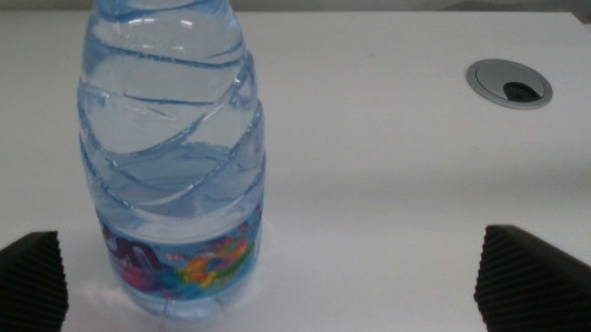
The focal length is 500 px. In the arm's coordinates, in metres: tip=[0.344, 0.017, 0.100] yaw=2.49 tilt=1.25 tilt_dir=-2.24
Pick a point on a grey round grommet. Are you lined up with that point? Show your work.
Grey round grommet: at (509, 82)
Where the gripper would land if lowered straight down: below the picture
Offset right in the picture ≈ 0.182 m
Offset up in the picture ≈ 0.230 m
Picture right, in the arm's axes = (cos(yaw), sin(yaw)) = (cos(2.49), sin(2.49)) = (-0.795, 0.606)
Picture up, in the arm's axes = (-sin(yaw), cos(yaw)) = (-0.606, -0.795)
Move = offset right × picture right + offset up × picture up = 0.182 × (-0.795, 0.606) + 0.230 × (-0.606, -0.795) = (-0.284, -0.073) m
New position = tip + move = (0.344, 0.017) + (-0.284, -0.073) = (0.060, -0.056) m
Distance to move = √((-0.284)² + (-0.073)²) = 0.293 m
Lined up (within 0.02 m)? 0.293 ≥ 0.02, so no
